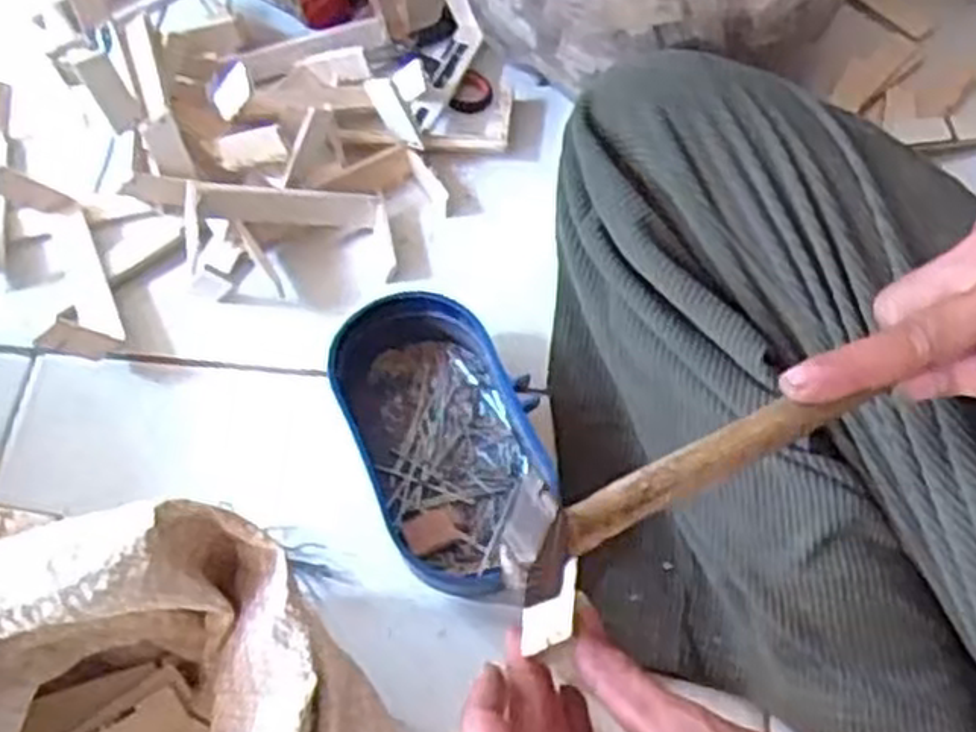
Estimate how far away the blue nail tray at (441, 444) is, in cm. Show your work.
Opposite edges: (367, 303), (504, 592)
Physical size ≈ 16.2 cm
Size in the image = √((504 - 367)² + (592 - 303)²) = 320 px
Focal length ≈ 1050 px
Distance = focal length × physical size / size in the image = 1050 × 16.2 / 320 = 53.2 cm
